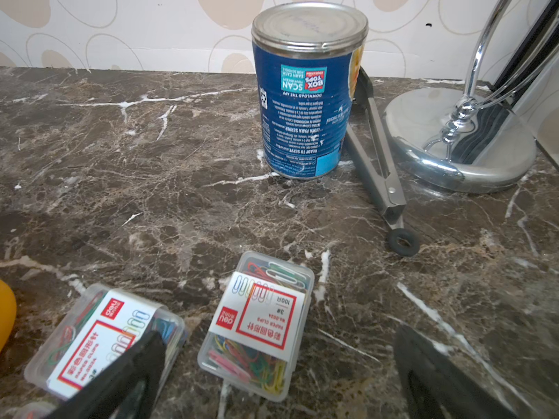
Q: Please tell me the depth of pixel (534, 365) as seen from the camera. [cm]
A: 14.3
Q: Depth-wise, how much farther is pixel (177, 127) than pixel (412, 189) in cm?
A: 6.4
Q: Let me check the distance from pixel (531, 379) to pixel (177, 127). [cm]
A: 36.3
